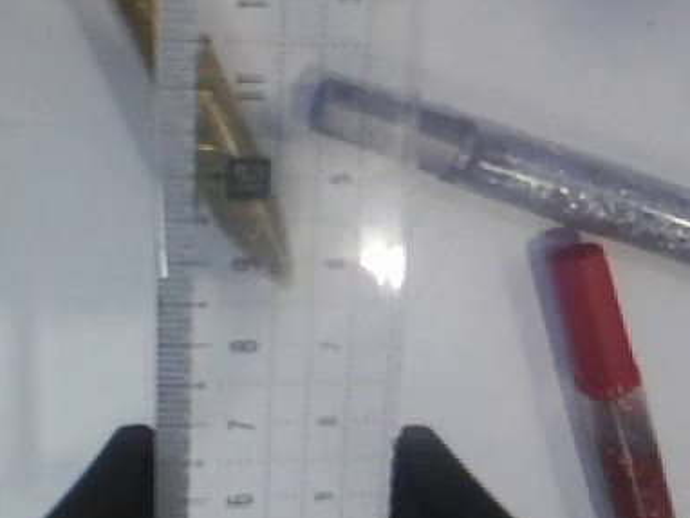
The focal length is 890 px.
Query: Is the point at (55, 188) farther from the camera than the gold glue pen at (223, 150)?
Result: Yes
